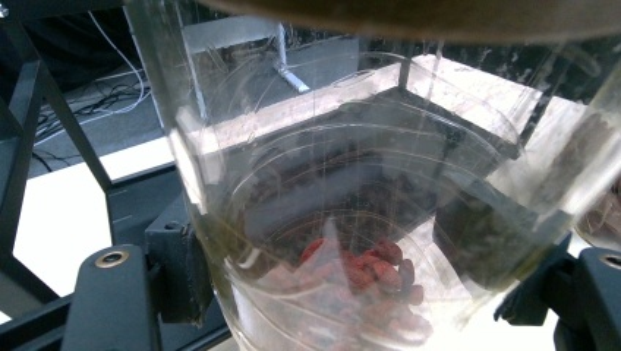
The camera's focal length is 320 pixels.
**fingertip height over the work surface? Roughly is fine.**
117mm.

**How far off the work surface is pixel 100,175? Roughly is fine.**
23mm.

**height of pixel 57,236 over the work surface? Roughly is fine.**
0mm.

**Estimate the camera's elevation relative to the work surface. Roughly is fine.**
196mm.

